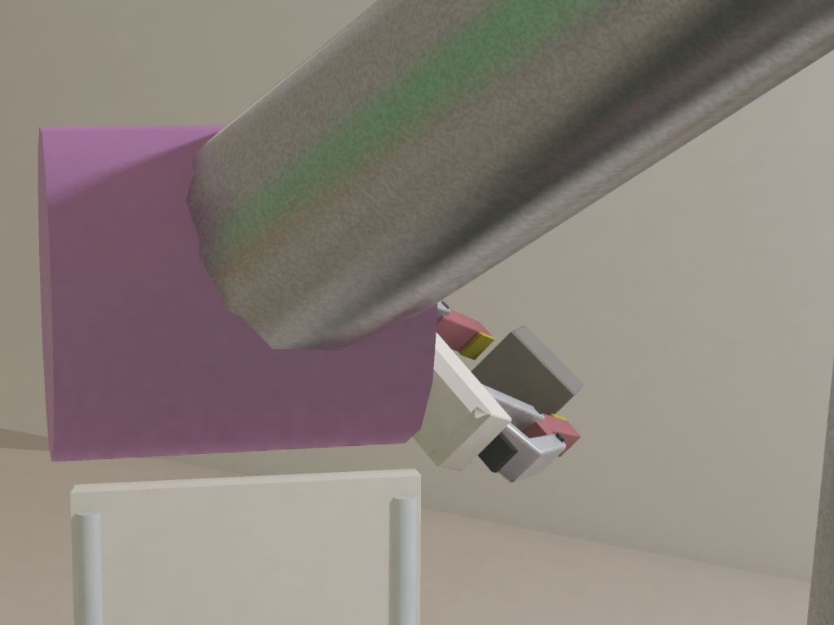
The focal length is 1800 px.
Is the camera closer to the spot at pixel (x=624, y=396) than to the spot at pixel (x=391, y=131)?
No.
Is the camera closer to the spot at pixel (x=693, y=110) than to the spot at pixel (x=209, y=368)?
Yes.
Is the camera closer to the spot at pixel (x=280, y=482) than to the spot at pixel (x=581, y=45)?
No.
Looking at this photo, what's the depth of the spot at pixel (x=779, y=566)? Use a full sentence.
In this image, the depth of the spot at pixel (x=779, y=566) is roughly 447.8 centimeters.
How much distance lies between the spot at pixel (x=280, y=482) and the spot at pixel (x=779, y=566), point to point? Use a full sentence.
The real-world distance between the spot at pixel (x=280, y=482) and the spot at pixel (x=779, y=566) is approximately 258.4 centimeters.
